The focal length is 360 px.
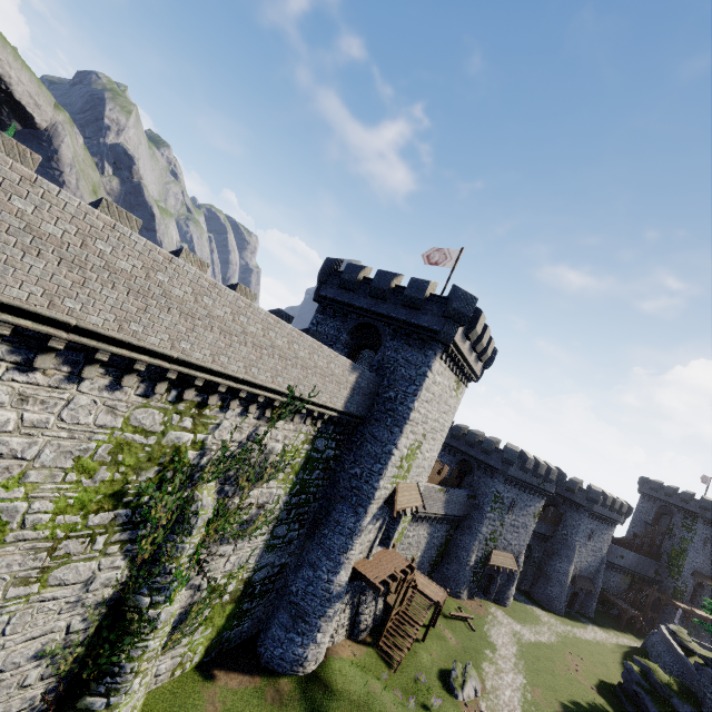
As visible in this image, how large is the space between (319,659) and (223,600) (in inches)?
277

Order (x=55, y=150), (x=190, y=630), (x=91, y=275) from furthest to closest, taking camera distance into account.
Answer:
1. (x=55, y=150)
2. (x=190, y=630)
3. (x=91, y=275)

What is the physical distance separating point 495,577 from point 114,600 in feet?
139

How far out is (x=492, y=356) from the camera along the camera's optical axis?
2909 centimetres

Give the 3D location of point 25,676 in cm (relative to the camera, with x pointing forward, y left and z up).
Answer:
(1052, 978, -948)

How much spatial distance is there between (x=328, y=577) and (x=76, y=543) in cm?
1310

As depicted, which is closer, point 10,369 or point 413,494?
point 10,369

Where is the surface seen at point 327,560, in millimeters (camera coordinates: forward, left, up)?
(19766, 1575, -11334)

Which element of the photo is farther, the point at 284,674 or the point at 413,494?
the point at 413,494

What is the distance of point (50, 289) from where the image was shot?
7727 millimetres

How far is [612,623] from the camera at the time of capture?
52.1 m

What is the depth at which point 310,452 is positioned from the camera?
62.4 ft

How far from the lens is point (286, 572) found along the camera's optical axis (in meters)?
21.0

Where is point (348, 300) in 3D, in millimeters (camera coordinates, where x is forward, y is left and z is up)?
(24328, 494, 3763)

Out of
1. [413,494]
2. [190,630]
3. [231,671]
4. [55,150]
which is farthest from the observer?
[55,150]

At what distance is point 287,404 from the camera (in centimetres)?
1581

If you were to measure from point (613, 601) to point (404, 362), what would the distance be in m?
58.6

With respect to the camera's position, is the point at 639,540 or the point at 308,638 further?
the point at 639,540

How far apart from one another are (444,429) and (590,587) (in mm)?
44187

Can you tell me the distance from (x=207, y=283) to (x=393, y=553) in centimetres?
2264

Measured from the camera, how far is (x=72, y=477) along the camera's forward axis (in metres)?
9.80

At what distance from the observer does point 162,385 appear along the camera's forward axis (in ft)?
35.8

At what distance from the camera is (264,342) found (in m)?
13.2
